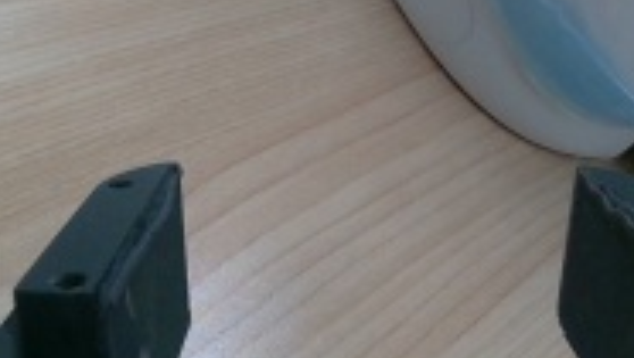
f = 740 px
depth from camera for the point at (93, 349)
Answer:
Approximately 77 mm.
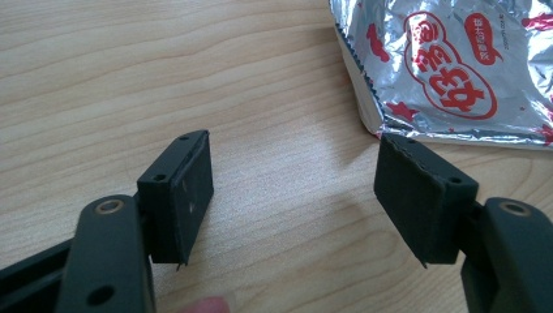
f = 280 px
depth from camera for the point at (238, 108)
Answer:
Approximately 127 mm.
